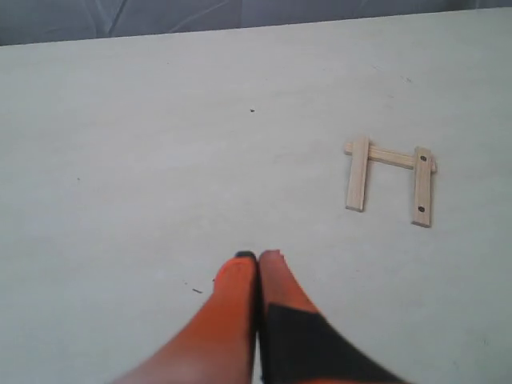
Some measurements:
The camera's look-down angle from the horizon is 51 degrees.
